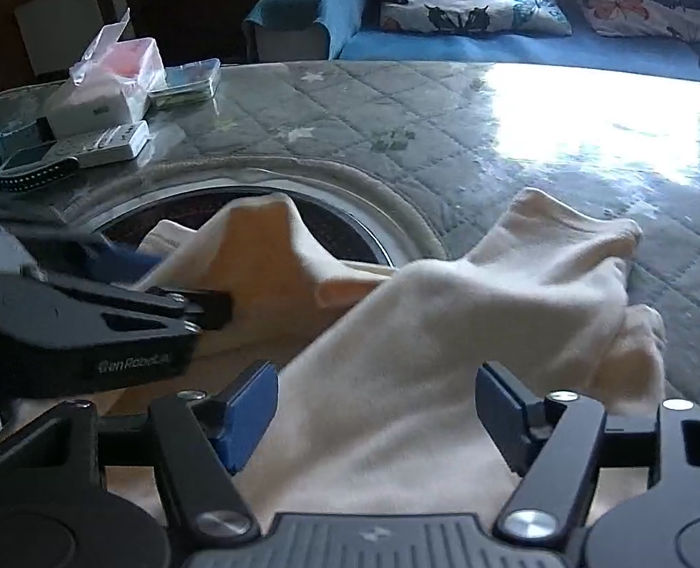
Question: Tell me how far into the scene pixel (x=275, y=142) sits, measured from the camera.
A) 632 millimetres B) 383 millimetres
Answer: B

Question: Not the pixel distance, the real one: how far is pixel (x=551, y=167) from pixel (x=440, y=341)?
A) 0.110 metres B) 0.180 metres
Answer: B

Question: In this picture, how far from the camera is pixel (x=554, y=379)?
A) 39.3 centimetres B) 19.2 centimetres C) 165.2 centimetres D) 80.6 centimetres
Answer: B

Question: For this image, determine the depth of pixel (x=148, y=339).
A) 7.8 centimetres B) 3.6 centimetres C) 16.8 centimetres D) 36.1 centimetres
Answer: C

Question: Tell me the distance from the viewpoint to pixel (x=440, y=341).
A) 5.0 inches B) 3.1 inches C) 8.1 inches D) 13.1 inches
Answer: C

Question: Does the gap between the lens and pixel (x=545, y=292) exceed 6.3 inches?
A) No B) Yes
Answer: B

